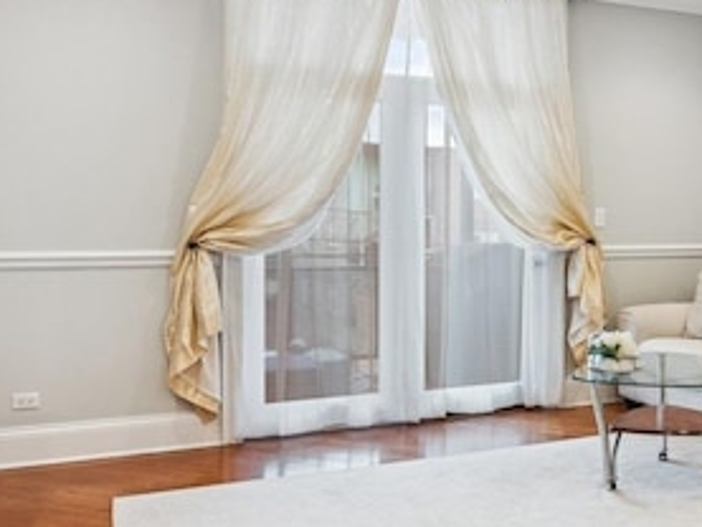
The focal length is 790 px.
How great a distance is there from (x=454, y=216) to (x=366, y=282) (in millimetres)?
672

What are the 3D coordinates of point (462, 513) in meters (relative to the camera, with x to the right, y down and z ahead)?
(0.46, 0.99, 3.15)

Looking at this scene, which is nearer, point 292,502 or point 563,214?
point 292,502

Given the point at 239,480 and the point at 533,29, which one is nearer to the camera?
the point at 239,480

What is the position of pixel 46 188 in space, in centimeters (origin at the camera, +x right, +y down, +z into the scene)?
(-145, -37, 421)

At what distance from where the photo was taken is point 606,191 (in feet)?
16.5

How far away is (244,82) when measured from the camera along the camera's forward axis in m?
4.31

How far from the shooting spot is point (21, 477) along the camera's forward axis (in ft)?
13.0

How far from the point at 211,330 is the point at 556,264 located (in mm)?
2127

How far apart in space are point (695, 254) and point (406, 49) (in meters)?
2.47

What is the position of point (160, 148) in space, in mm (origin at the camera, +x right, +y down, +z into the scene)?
(-946, -602, 4331)

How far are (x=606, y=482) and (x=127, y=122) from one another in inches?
115

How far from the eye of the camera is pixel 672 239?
519cm

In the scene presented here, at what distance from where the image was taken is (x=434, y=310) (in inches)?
187

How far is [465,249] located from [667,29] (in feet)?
7.05

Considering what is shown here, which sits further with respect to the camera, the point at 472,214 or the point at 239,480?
the point at 472,214

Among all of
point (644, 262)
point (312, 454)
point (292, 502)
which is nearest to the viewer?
point (292, 502)

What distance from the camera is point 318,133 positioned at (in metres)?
4.42

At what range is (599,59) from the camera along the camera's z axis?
4.99 metres

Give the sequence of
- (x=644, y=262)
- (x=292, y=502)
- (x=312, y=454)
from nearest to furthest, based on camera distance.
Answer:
(x=292, y=502), (x=312, y=454), (x=644, y=262)

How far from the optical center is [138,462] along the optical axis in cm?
414

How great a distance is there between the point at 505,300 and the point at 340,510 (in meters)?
2.06

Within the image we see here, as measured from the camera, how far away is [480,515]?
3.11 m
